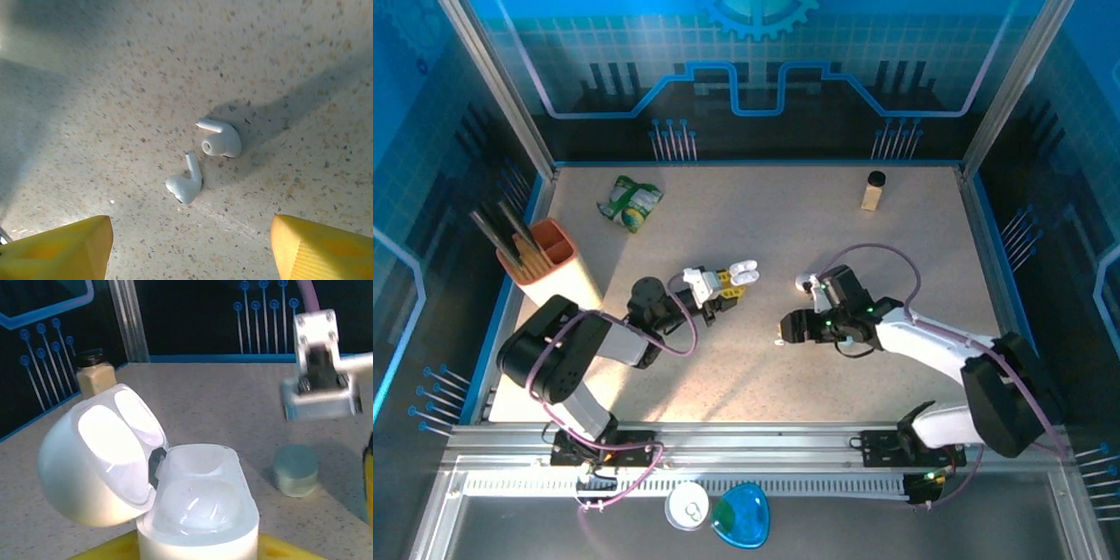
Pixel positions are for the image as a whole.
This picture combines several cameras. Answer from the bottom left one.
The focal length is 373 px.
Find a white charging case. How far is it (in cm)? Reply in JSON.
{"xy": [198, 547], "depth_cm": 5.5}
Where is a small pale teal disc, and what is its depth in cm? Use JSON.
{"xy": [297, 470], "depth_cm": 33.6}
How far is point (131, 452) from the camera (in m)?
0.070
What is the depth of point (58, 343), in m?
0.687
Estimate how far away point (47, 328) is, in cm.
66.1
